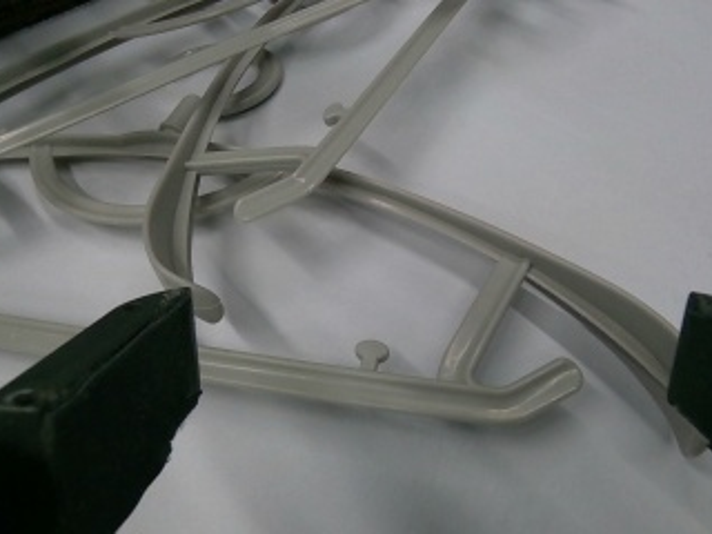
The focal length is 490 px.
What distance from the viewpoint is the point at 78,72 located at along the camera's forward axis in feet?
0.901

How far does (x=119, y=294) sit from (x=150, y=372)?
129mm

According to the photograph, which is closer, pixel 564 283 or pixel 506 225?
pixel 564 283

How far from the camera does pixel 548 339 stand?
0.156 metres

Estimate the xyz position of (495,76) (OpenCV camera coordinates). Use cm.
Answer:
(7.0, -9.6, 23.9)

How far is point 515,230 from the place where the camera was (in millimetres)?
184

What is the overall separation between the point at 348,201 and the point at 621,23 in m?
0.191

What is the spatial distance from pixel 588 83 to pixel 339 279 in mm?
160

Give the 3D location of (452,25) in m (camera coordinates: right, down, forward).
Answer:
(0.055, -0.136, 0.268)

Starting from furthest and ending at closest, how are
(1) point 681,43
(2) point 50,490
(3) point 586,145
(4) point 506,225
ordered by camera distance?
1. (1) point 681,43
2. (3) point 586,145
3. (4) point 506,225
4. (2) point 50,490

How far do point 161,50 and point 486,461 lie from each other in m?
0.273

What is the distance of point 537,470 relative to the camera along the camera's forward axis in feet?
0.440

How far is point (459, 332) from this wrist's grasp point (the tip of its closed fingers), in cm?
4.1

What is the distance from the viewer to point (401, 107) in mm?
231

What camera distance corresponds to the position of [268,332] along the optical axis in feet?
0.555

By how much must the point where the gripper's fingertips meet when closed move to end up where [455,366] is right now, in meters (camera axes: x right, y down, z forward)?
(0.014, 0.023, 0.028)

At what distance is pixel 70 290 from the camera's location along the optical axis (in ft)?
0.619

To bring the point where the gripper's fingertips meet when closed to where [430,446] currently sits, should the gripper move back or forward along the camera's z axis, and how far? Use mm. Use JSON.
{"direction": "forward", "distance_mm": 30}

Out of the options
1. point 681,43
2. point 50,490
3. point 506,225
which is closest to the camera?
point 50,490

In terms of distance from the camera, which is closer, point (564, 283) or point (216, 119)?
point (564, 283)

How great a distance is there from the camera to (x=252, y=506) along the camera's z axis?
0.138 metres

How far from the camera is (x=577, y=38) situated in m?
0.251

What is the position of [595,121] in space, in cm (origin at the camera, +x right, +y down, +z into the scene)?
(10.9, -6.7, 21.4)

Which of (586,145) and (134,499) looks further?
(586,145)

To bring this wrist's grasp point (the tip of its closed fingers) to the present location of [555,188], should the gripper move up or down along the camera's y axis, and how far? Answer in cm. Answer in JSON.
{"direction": "up", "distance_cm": 3.9}

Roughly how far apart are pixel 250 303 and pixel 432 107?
5.02 inches

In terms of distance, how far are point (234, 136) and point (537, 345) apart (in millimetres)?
164
